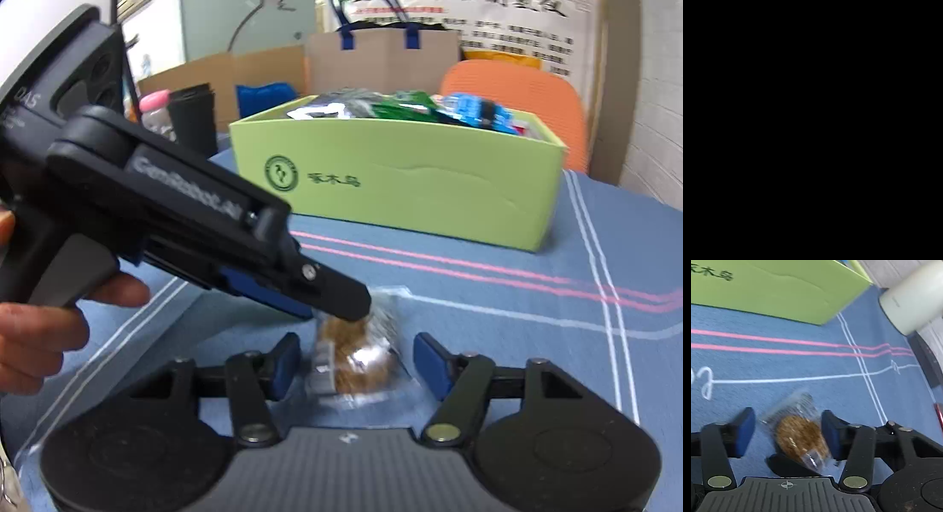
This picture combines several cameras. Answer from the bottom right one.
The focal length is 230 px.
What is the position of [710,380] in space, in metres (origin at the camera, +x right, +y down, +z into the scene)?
(-0.080, -0.003, 0.161)

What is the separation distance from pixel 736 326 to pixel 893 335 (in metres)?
0.426

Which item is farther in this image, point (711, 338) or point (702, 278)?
point (711, 338)

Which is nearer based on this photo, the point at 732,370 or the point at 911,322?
the point at 732,370

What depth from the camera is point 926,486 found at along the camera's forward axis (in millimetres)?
61

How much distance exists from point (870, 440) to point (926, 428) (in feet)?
1.282

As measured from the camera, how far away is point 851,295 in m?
0.261

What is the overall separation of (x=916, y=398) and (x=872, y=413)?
203 millimetres

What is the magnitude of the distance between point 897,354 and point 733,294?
0.388 metres

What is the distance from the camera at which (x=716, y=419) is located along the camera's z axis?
151 millimetres

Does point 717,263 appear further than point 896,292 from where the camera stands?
No

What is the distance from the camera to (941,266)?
1.506ft

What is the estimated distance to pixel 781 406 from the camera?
0.648 ft

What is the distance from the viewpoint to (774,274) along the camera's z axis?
18.4 cm

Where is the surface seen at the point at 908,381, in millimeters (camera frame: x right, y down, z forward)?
(191, -7, 456)

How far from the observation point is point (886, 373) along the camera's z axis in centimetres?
38.7

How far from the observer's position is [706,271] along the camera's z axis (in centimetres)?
14.8

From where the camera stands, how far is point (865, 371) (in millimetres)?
338

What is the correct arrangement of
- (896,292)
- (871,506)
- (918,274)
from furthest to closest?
(896,292), (918,274), (871,506)

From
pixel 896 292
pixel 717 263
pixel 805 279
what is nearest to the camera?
pixel 717 263

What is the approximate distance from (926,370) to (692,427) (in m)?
0.581

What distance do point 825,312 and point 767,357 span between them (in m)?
0.108

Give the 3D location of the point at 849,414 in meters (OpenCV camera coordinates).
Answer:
(0.038, 0.033, 0.265)
